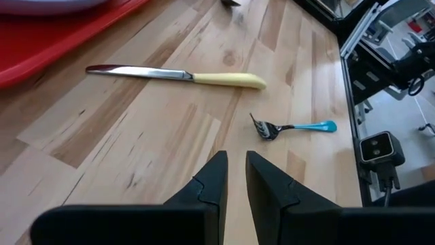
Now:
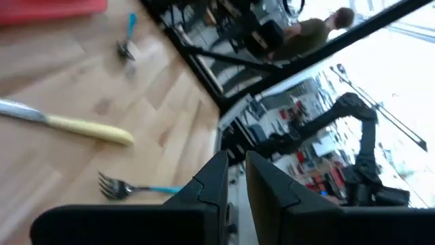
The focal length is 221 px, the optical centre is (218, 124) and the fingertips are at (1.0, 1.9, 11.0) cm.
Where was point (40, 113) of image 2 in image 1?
[185, 73]
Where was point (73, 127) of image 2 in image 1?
[213, 80]
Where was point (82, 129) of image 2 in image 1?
[221, 80]
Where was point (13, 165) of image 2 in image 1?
[185, 118]
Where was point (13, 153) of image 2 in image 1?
[182, 108]
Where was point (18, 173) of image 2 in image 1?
[191, 123]
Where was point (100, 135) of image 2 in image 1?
[237, 83]
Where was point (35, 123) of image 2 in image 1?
[186, 82]
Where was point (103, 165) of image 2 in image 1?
[246, 109]
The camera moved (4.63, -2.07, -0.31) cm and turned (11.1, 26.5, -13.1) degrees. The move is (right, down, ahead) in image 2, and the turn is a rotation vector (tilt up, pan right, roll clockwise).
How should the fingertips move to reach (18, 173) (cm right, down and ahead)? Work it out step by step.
Same point in image 1: (191, 123)
Lens distortion: small
Without the rotation = (191, 123) rotated by (-11.1, -26.5, 13.1) degrees = (67, 150)
Disparity in x = 67 - 18 = 49 px
Pixels from centre = 67 - 218 = -151 px
Depth = (focal length * move right - pixels from centre * move ahead) / disparity = (221 * 4.63 - (-151) * (-0.31)) / 49 = (1023.23 - 46.81) / 49 = 976.42 / 49 = 19.9 cm
Right of the camera ~ -18.3 cm
Down from the camera ~ 4.5 cm
From the fingertips = (right, down, depth) - fingertips = (-18.3, 4.5, 19.9) - (1.0, 1.9, 11.0) = (-19.3, 2.6, 8.9) cm
If I closed now, would that point be between the fingertips? no
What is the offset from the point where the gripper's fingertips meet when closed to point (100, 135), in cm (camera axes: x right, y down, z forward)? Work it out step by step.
Same point in image 1: (237, 83)
Lens distortion: small
Without the rotation = (237, 83) rotated by (-11.1, -26.5, 13.1) degrees = (136, 119)
Disparity in x = 136 - 100 = 36 px
Pixels from centre = 136 - 218 = -82 px
Depth = (focal length * move right - pixels from centre * move ahead) / disparity = (221 * 4.63 - (-82) * (-0.31)) / 36 = (1023.23 - 25.42) / 36 = 997.81 / 36 = 27.7 cm
Right of the camera ~ -15.0 cm
Down from the camera ~ 1.4 cm
From the fingertips = (right, down, depth) - fingertips = (-15.0, 1.4, 27.7) - (1.0, 1.9, 11.0) = (-16.0, -0.5, 16.7) cm
If I closed now, would that point be between the fingertips? no
